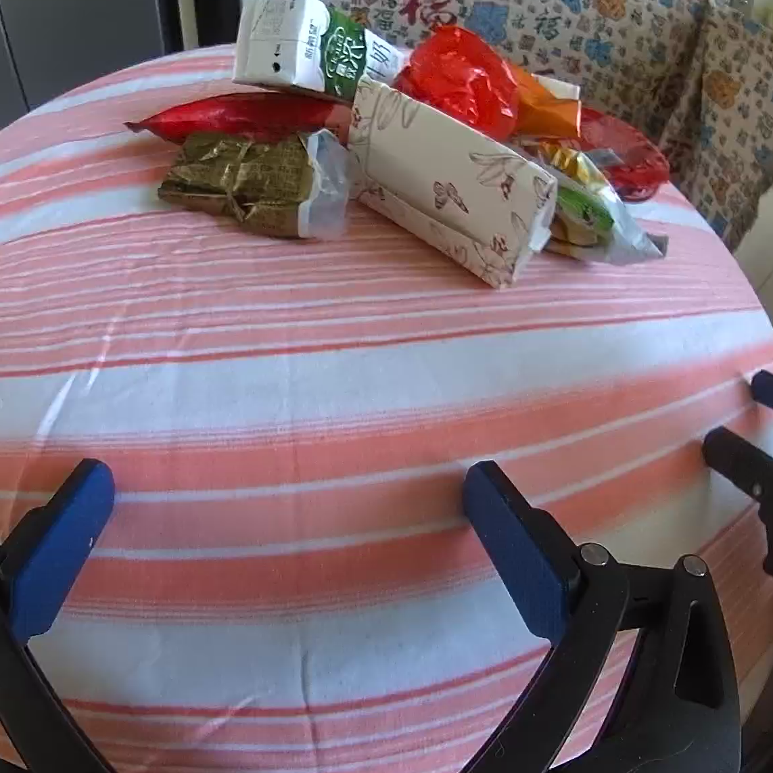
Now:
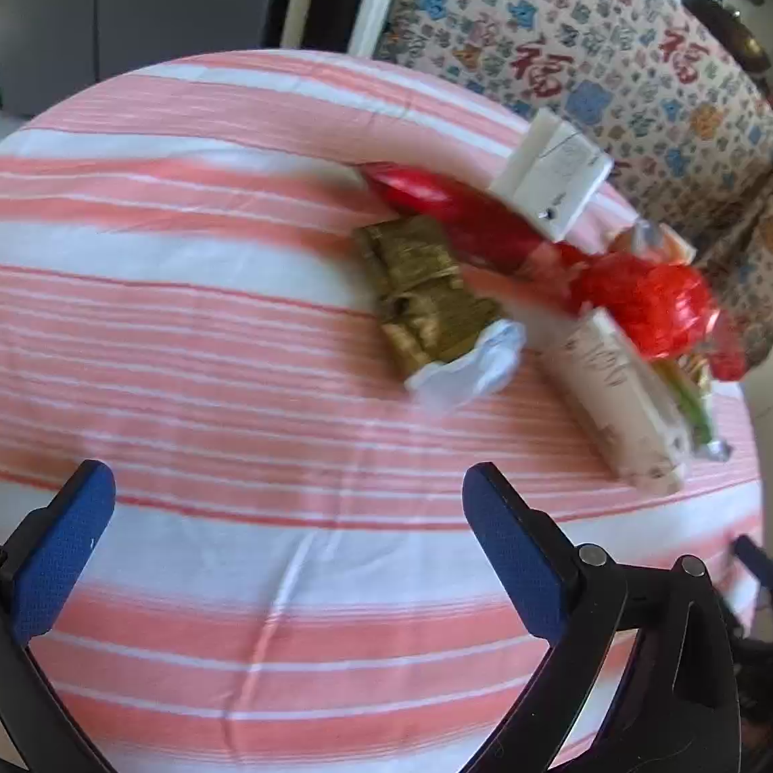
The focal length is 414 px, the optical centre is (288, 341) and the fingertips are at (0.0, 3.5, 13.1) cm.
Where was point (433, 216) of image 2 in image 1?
[214, 129]
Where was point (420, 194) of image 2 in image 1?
[197, 117]
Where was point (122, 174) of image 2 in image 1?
out of view
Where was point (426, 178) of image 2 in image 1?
[200, 104]
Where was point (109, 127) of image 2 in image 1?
out of view
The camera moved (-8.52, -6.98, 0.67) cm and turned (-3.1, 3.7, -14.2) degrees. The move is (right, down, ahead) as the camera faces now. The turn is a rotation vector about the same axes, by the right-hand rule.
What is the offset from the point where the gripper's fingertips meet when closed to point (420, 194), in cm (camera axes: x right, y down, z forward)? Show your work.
Match in image 1: (197, 117)
Lens distortion: too large to triangulate
Depth ≈ 16.6 cm
Right of the camera ≈ 5.8 cm
Down from the camera ≈ -6.4 cm
From the fingertips = (right, down, depth) − fingertips = (5.8, -6.4, 16.6) − (0.0, 3.5, 13.1) = (5.8, -9.9, 3.5) cm
If I closed now, would that point be between the fingertips? no
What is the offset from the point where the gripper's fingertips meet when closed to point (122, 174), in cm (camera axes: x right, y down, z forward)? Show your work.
Match in image 1: out of view, so can't triangulate
Depth ≈ 17.3 cm
Right of the camera ≈ -7.8 cm
Down from the camera ≈ -7.9 cm
From the fingertips = (right, down, depth) − fingertips = (-7.8, -7.9, 17.3) − (0.0, 3.5, 13.1) = (-7.8, -11.4, 4.2) cm
If I closed now, would that point be between the fingertips? no
